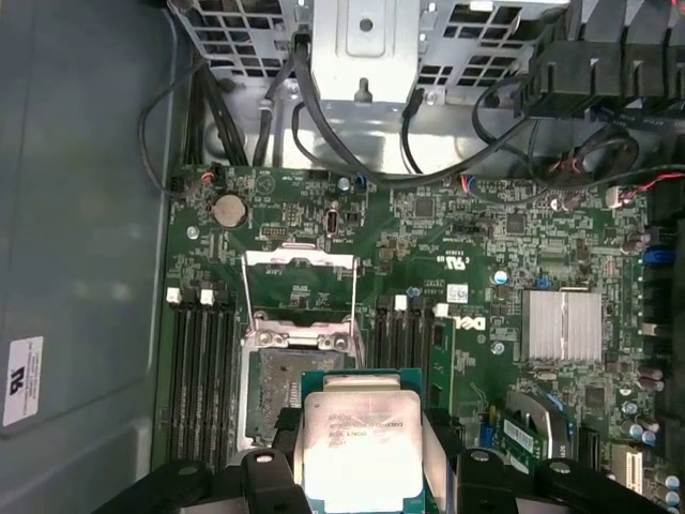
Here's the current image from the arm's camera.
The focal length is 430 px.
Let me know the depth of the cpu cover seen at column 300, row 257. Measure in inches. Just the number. 10.1
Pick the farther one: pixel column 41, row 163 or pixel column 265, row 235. pixel column 265, row 235
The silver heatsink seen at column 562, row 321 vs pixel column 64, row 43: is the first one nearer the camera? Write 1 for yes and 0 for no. 0
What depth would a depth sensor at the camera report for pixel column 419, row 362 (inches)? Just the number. 10.2
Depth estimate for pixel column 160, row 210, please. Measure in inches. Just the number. 10.4
